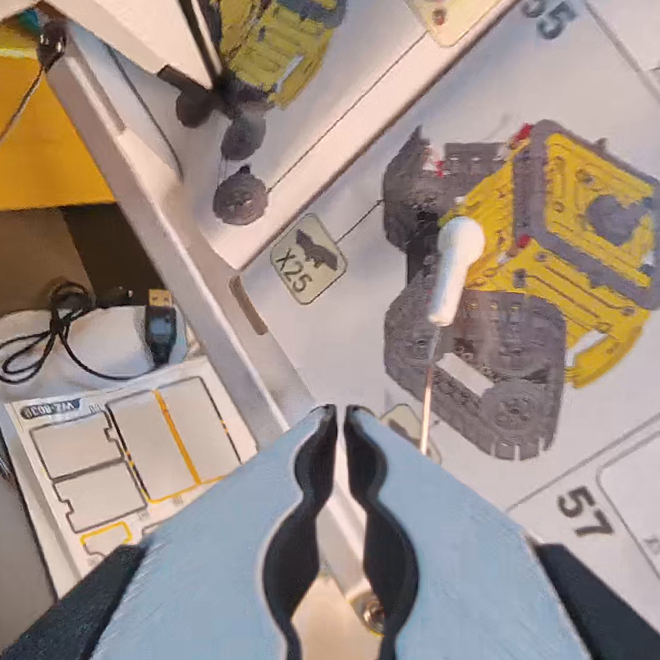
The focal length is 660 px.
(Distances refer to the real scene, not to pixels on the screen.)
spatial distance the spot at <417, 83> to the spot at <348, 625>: 25.1 cm
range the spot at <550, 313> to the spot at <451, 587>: 8.4 cm
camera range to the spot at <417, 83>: 17.3 cm
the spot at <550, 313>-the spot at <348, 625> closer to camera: The spot at <550, 313>
